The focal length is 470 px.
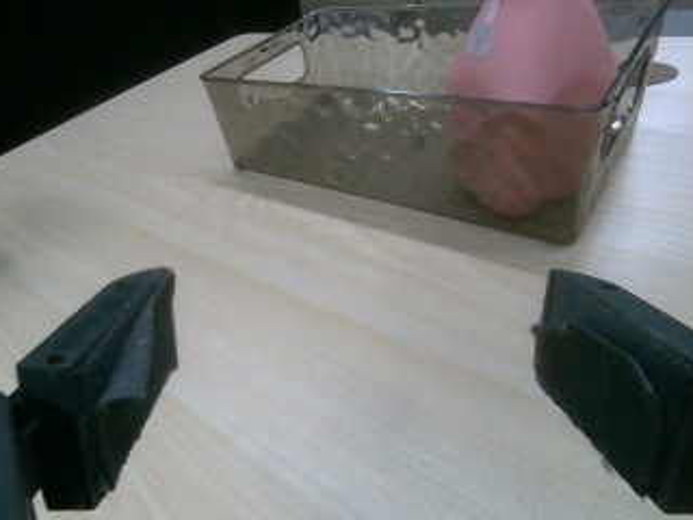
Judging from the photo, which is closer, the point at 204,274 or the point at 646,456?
the point at 646,456

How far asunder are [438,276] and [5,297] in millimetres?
281

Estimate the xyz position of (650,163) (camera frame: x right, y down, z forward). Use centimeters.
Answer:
(18.4, -5.9, 29.9)

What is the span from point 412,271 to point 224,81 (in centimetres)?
18.3

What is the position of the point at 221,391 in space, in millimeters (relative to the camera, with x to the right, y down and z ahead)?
(-59, 62, 218)

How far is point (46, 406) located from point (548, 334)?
88 mm

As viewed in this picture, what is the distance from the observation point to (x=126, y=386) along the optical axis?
71mm

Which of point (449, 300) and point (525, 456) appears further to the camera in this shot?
point (449, 300)

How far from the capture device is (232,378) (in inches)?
8.77

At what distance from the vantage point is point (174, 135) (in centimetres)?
45.4

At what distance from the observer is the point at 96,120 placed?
1.724 feet

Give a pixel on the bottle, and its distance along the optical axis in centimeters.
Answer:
(531,102), 21.5 centimeters

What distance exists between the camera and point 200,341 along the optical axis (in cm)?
24.4

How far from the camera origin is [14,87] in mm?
868

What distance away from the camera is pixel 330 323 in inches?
9.44

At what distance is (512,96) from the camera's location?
0.225 m

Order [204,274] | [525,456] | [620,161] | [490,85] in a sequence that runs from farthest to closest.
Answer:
1. [620,161]
2. [204,274]
3. [490,85]
4. [525,456]

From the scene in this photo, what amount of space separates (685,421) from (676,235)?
22.3 centimetres
